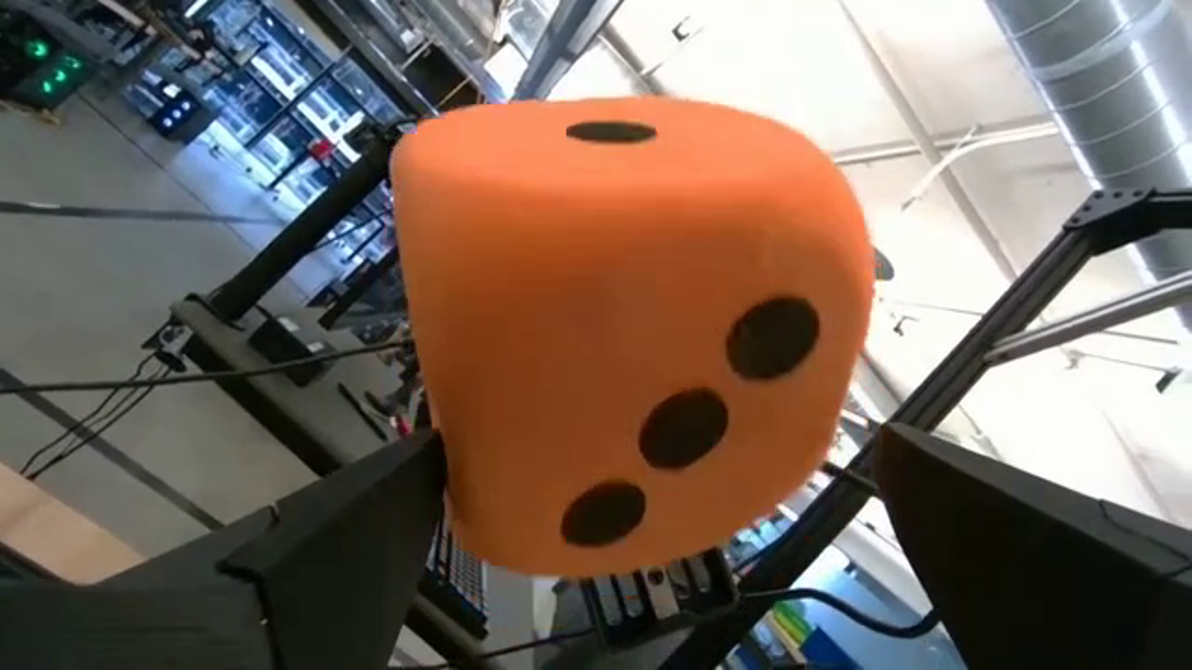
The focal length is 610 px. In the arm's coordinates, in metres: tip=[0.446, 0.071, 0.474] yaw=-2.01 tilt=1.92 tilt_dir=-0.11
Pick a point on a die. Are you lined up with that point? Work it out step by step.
Die: at (634, 319)
Where the gripper would land if lowered vertically: (600, 510)
Error right in the image ≈ -0.016 m (measured in the arm's xy plane; from this camera angle, the point appears right of the landing spot)
Error up in the image ≈ -0.024 m (measured in the arm's xy plane; from this camera angle, the point appears above the landing spot)
Image right, in the arm's axes = (cos(yaw), sin(yaw)) = (cos(-2.01), sin(-2.01)) = (-0.425, -0.905)
Image up, in the arm's axes = (-sin(yaw), cos(yaw)) = (0.905, -0.425)
Move = error right × image right + error up × image up = -0.016 × (-0.425, -0.905) + (-0.024) × (0.905, -0.425) = (-0.015, 0.025) m
Goal = tip + move = (0.446, 0.071) + (-0.015, 0.025) = (0.431, 0.096) m
Length of the move = √((-0.015)² + 0.025²) = 0.029 m
Lined up (within 0.02 m)? 0.029 ≥ 0.02, so no
